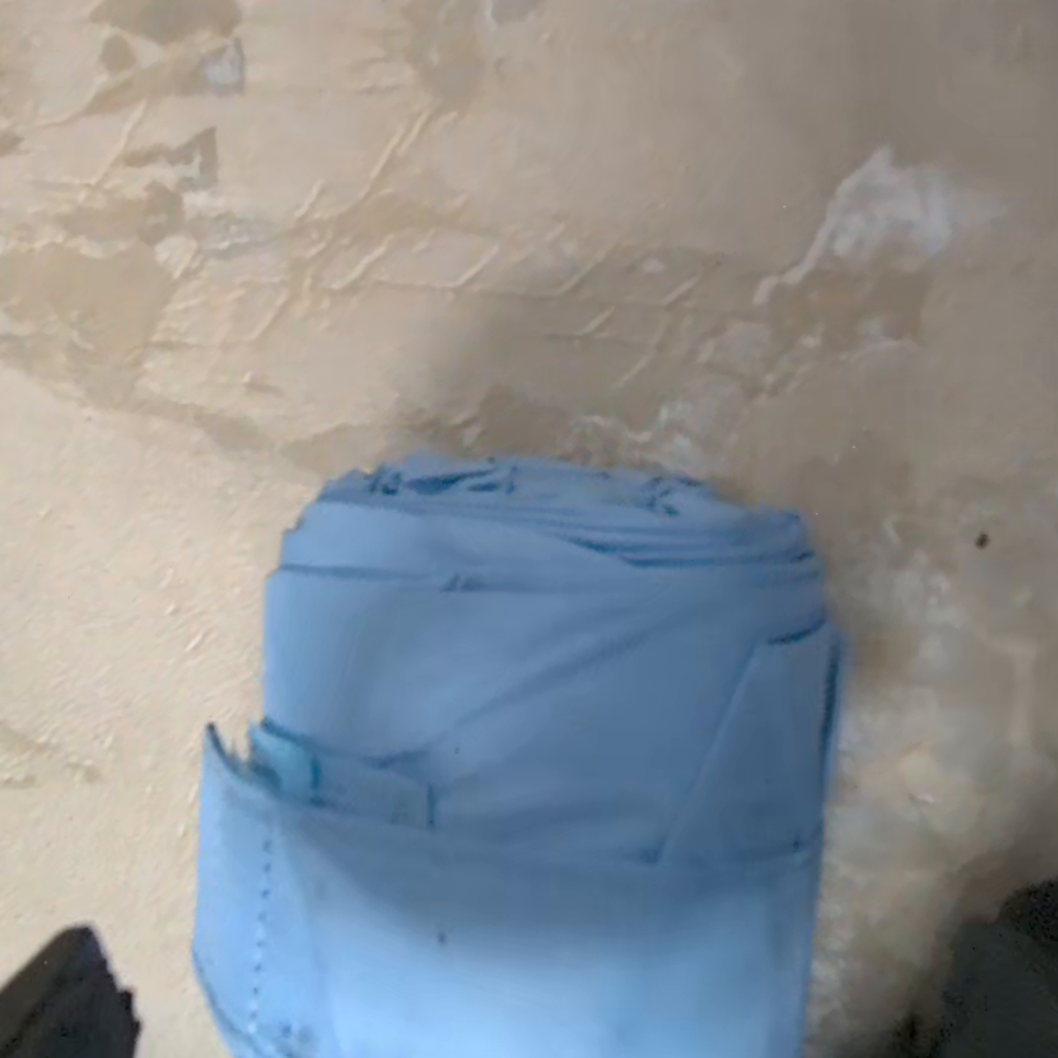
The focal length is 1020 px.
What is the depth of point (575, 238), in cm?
15.7
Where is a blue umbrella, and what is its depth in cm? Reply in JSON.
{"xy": [515, 815], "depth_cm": 11.1}
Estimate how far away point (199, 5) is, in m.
0.177
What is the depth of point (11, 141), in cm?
18.6
